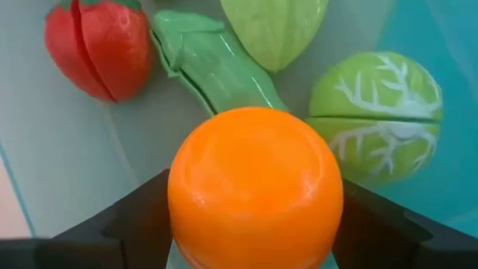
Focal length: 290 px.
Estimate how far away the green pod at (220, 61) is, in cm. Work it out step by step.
True size ≈ 2.9 cm
Edge pixels: (189, 88), (240, 44)
Apparent size = √((240 − 189)² + (88 − 44)²) = 67 px
Distance = focal length × true size / apparent size = 290 × 2.9 / 67 = 12.6 cm
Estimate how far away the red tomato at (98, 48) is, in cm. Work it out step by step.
True size ≈ 4.3 cm
Edge pixels: (61, 72), (146, 18)
Apparent size = √((146 − 61)² + (72 − 18)²) = 101 px
Distance = focal length × true size / apparent size = 290 × 4.3 / 101 = 12.3 cm
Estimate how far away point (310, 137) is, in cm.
8.7
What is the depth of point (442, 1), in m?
0.142
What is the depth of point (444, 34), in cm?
14.3
